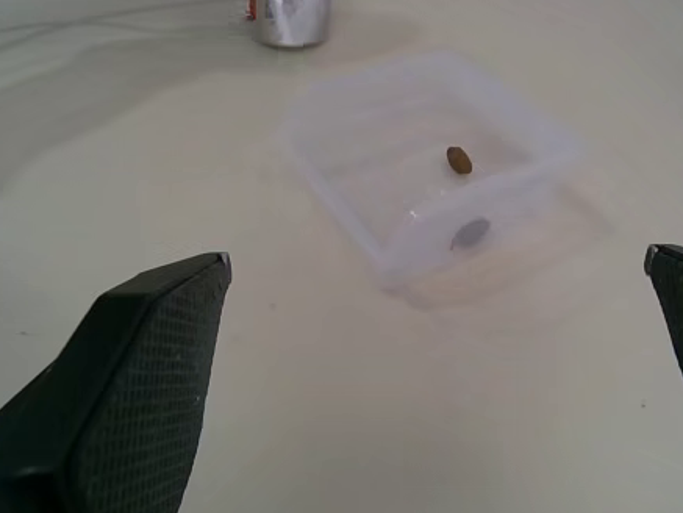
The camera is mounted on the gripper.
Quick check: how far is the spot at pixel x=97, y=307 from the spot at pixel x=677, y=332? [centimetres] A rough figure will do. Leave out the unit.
8
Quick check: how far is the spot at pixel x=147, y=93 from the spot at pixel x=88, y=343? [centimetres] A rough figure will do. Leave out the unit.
33
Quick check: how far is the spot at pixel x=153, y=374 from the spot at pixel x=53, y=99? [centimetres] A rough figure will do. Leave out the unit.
34
